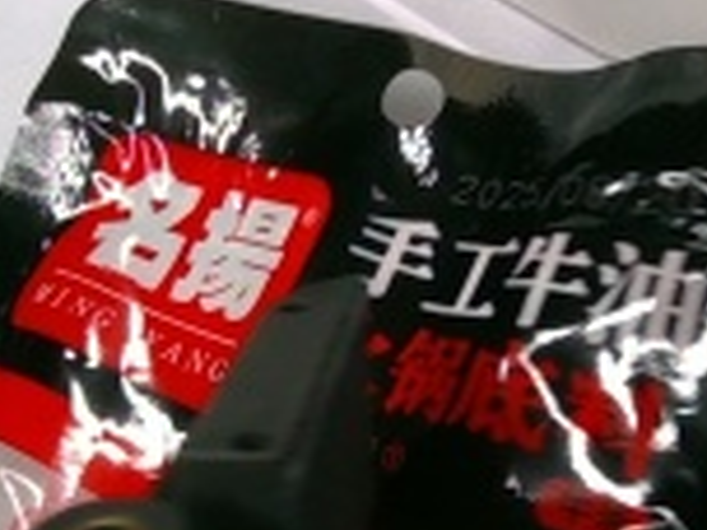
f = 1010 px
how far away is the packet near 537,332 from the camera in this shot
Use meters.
Estimated at 0.092 m.
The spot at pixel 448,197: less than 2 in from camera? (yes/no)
No
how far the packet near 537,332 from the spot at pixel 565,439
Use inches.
Around 0.4 in, point to point.
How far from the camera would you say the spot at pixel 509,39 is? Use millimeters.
Its depth is about 150 mm.
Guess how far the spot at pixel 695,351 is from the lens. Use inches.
Somewhere near 3.3 in.
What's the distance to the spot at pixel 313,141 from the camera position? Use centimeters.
12.3 cm.
